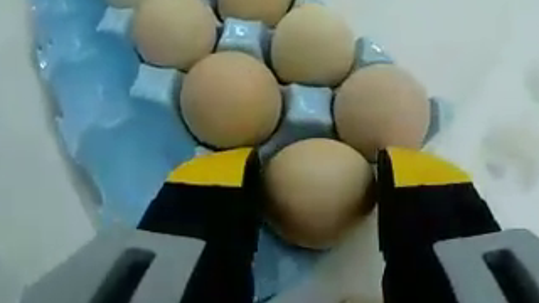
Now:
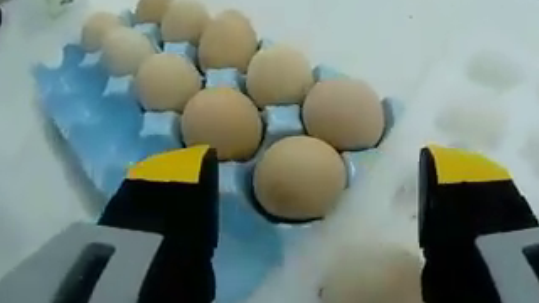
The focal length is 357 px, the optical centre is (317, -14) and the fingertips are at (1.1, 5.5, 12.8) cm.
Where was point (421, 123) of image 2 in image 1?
[468, 138]
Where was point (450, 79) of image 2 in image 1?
[504, 87]
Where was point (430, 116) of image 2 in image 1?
[479, 131]
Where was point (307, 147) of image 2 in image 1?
[334, 155]
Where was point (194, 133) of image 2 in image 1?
[197, 105]
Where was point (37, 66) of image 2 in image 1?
out of view
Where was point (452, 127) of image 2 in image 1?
[497, 147]
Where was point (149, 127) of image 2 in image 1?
[142, 85]
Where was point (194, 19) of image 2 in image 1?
out of view
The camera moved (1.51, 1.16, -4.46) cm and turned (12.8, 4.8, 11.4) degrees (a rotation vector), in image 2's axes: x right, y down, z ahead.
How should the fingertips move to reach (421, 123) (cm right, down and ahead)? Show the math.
Same point in image 1: (468, 138)
Lens distortion: large, but it has little effect on this depth
With the camera's turn undone = (468, 138) rotated by (-12.8, -4.8, -11.4) degrees = (487, 200)
Shift in y = 200 - 123 = 77 px
Pixels from centre = 200 - (-14) = 214 px
Depth = (focal length × move down - pixels from centre × move ahead) / shift = (357 × 1.16 - 214 × (-4.46)) / 77 = (414.12 - (-954.44)) / 77 = 1368.56 / 77 = 17.8 cm
Right of the camera ≈ 5.7 cm
Down from the camera ≈ 7.5 cm
From the fingertips = (right, down, depth) - fingertips = (5.7, 7.5, 17.8) - (1.1, 5.5, 12.8) = (4.6, 2.0, 5.0) cm
Would the fingertips close on that exact spot? no
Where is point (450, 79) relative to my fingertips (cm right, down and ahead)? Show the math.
Same point in image 1: (504, 87)
Lens distortion: too large to triangulate
Depth by eye ≈ 19.8 cm
Right of the camera ≈ 8.0 cm
Down from the camera ≈ 5.6 cm
From the fingertips = (right, down, depth) - fingertips = (8.0, 5.6, 19.8) - (1.1, 5.5, 12.8) = (6.9, 0.1, 7.0) cm
Would the fingertips close on that exact spot? no
